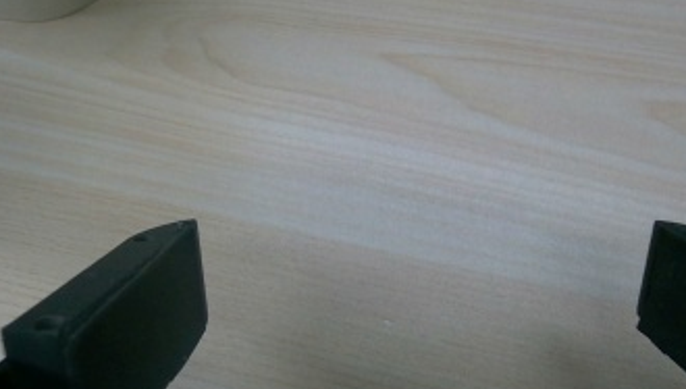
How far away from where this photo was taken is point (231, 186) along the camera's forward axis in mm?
141

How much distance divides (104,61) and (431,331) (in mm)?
149

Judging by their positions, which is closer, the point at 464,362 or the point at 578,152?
the point at 464,362

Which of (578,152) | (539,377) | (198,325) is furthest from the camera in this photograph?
(578,152)

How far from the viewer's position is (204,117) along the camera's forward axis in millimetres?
154

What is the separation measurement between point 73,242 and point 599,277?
149 millimetres

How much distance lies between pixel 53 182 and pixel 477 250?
13.2 centimetres

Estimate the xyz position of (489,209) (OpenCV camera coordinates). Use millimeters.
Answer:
(42, 4, 127)

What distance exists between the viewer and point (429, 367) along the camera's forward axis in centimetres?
11.0

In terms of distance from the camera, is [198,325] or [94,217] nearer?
[198,325]

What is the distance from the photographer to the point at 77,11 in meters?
0.187

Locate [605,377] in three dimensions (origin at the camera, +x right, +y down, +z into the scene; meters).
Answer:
(0.064, 0.044, 0.103)

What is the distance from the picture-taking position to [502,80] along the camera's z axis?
0.147 meters

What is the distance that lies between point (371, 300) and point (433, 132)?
5.6cm

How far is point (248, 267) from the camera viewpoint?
12.8 cm

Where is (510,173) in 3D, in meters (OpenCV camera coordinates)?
(0.050, -0.006, 0.131)

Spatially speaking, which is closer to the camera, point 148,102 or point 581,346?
point 581,346

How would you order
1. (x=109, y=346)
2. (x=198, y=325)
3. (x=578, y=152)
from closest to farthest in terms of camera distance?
(x=109, y=346) → (x=198, y=325) → (x=578, y=152)

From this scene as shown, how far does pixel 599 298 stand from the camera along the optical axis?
0.365 feet

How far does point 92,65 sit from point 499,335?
16.5 centimetres

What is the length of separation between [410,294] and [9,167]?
0.442 ft

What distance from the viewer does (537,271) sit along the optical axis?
11.7 cm

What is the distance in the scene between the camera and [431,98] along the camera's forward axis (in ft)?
0.482
